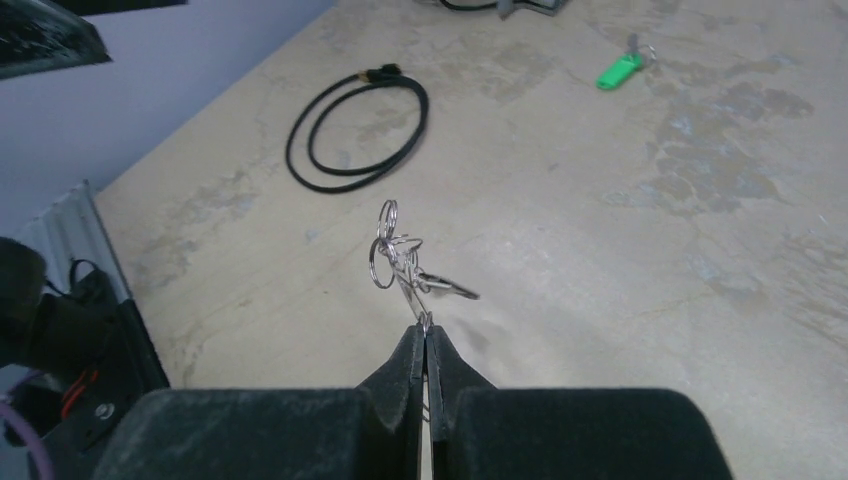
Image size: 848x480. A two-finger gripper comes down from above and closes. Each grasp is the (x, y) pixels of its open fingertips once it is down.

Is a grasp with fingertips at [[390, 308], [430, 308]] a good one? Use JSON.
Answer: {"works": false, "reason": "misses"}

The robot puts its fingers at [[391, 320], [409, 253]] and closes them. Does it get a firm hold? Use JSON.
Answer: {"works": false, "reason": "slips"}

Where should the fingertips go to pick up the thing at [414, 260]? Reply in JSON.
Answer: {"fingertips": [[418, 238], [430, 311]]}

